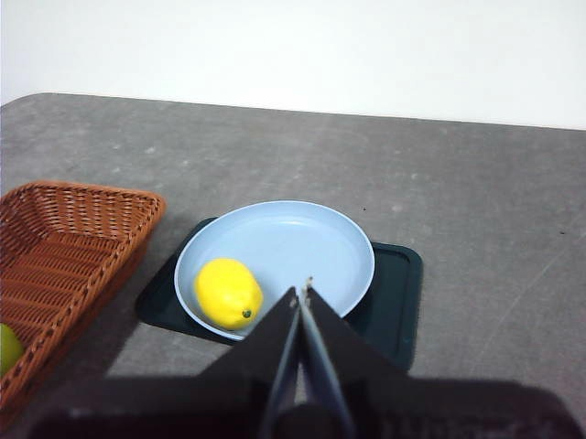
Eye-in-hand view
Input: i wonder if the lemon at (229, 293) is wider than 11 centimeters
Answer yes or no.
Output: No
Input: How far do you reckon the black tray at (383, 317) is from the light-blue plate at (289, 241), in centimetres? A rough figure will do.
Output: 14 centimeters
Input: Measure how far the brown wicker basket at (74, 238) and the lemon at (229, 293) are from each other. (in centimetres) A rough figure will do.
Output: 25 centimeters
